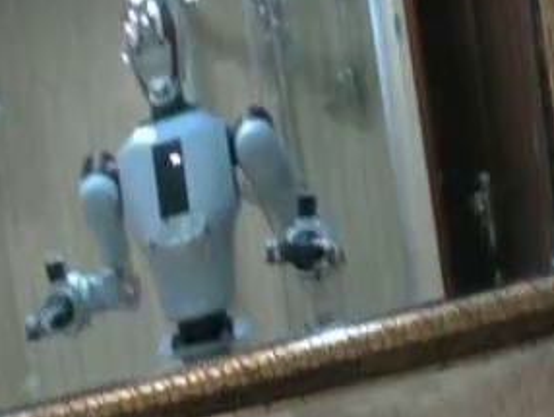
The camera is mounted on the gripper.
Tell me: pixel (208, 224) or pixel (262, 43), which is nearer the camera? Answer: pixel (208, 224)
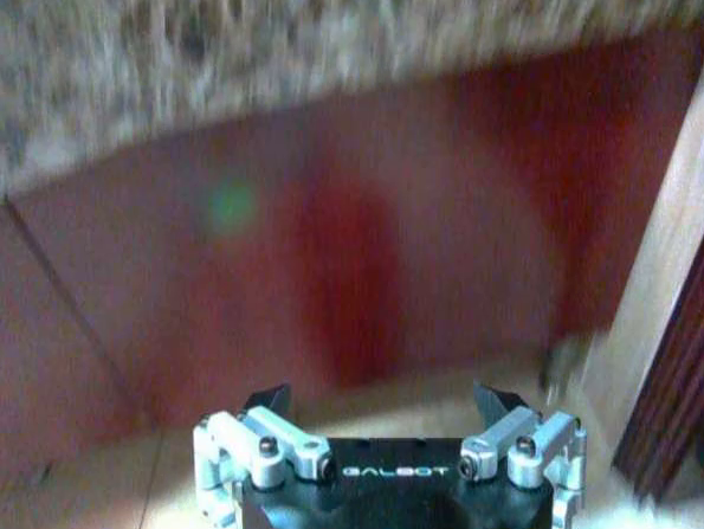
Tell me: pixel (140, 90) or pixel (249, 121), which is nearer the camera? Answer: pixel (140, 90)
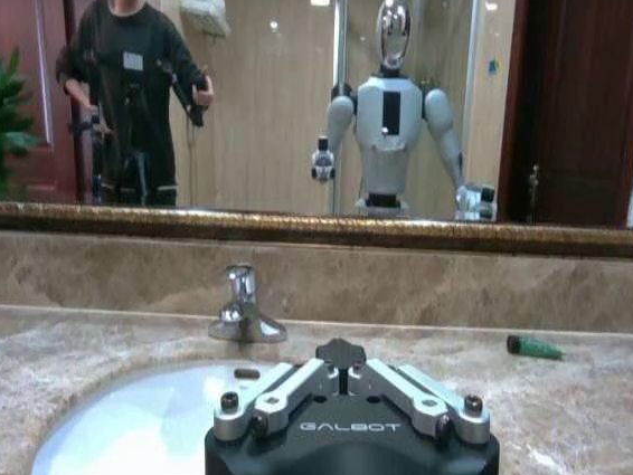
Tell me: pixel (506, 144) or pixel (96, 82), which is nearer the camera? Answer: pixel (96, 82)
